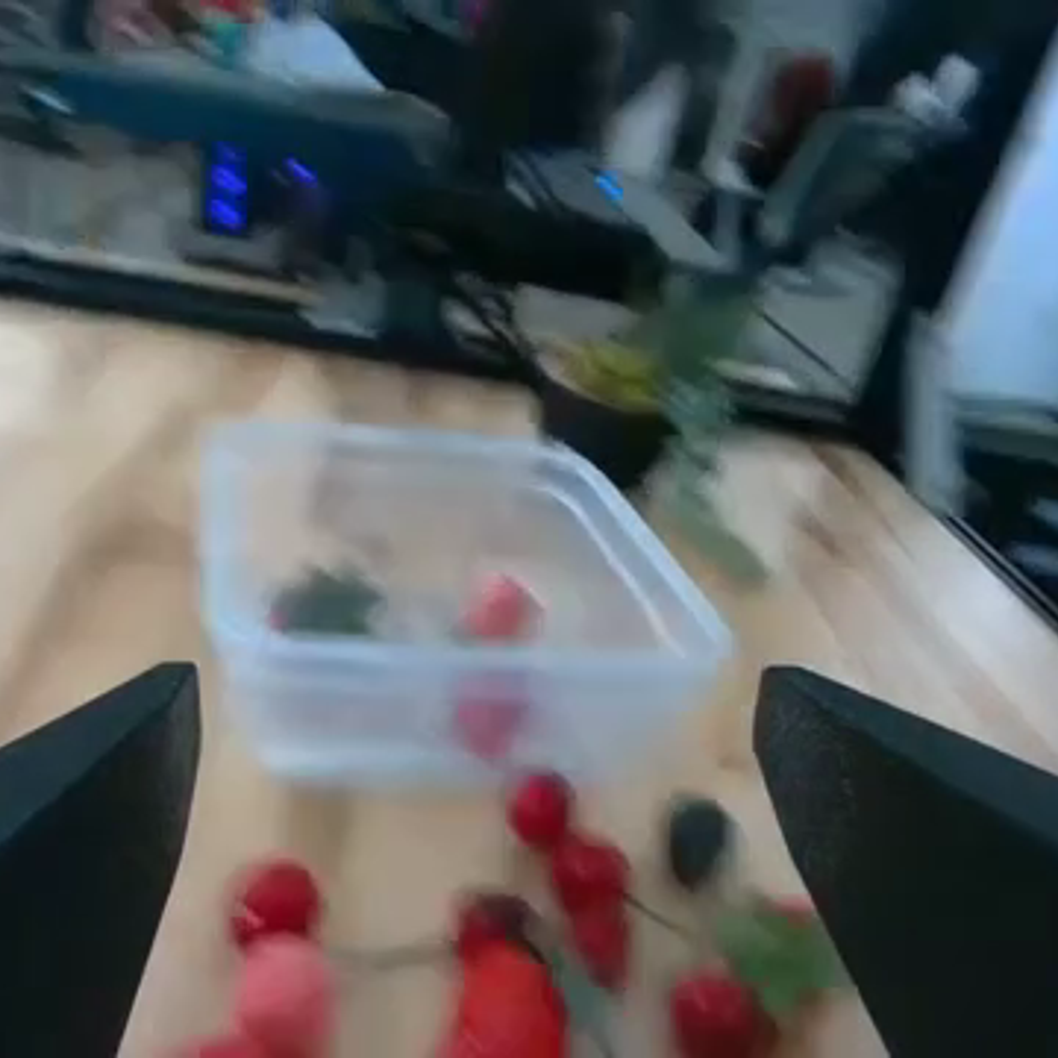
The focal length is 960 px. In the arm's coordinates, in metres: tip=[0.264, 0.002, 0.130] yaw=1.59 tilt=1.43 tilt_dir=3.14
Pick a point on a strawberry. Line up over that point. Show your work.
Strawberry: pixel (542, 794)
Spot straight below the gripper: below the image
Gap right in the image ≈ 0.060 m
Gap up in the image ≈ 0.143 m
Image right, in the arm's axes = (cos(yaw), sin(yaw)) = (cos(1.59), sin(1.59)) = (-0.019, 1.000)
Image up, in the arm's axes = (-sin(yaw), cos(yaw)) = (-1.000, -0.019)
Move = gap right × image right + gap up × image up = 0.060 × (-0.019, 1.000) + 0.143 × (-1.000, -0.019) = (-0.144, 0.057) m
Target = tip + move = (0.264, 0.002) + (-0.144, 0.057) = (0.120, 0.059) m
Distance to move = √((-0.144)² + 0.057²) = 0.155 m
Lined up before the move (within 0.02 m)? 0.155 ≥ 0.02, so no
